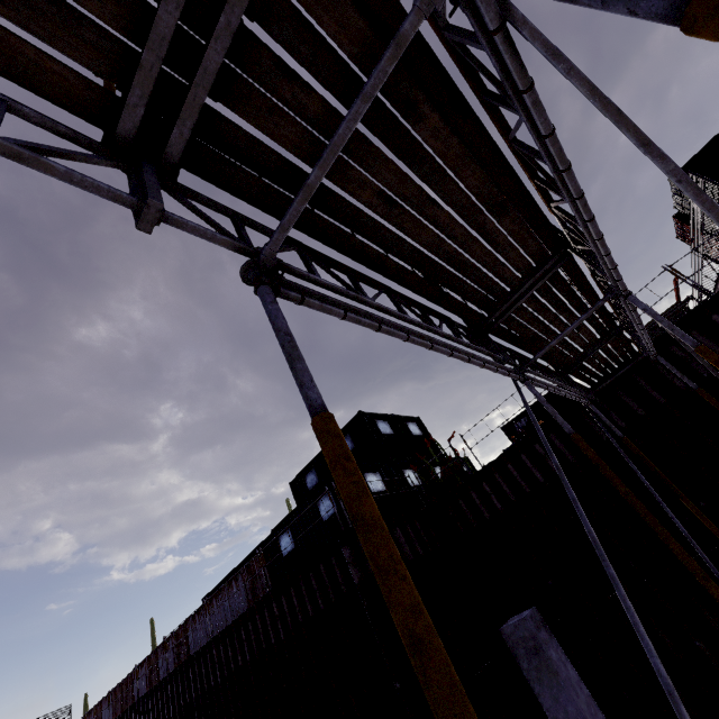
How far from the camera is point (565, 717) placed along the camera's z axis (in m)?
5.89

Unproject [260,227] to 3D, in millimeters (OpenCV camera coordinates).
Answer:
(-636, -844, 2299)

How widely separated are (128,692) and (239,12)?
32.7 metres

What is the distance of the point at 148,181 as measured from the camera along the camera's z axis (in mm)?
1609

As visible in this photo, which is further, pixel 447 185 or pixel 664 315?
pixel 664 315

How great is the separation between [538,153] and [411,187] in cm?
88

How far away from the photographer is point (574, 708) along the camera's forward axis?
583 centimetres

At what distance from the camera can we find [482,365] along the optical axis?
3.81 m

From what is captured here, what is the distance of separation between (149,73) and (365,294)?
5.45ft

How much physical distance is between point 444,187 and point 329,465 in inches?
95.7

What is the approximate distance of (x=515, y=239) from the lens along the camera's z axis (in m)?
3.64

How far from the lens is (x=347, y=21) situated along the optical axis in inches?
70.7

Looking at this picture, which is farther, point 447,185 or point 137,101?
point 447,185

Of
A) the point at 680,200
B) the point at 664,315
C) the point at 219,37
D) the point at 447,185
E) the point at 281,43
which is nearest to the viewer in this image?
the point at 219,37

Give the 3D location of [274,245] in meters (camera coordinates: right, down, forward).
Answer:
(-0.44, -0.59, 1.87)

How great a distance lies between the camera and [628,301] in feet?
14.1

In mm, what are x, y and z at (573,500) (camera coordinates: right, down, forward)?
(1656, 1091, 2781)

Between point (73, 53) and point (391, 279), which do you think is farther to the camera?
point (391, 279)

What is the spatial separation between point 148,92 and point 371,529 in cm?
209

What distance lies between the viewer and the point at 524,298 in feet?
14.7

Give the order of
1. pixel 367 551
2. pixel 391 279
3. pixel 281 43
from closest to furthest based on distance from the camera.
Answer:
1. pixel 367 551
2. pixel 281 43
3. pixel 391 279

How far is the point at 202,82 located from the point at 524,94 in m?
1.54

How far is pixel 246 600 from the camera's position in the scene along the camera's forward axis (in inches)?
611
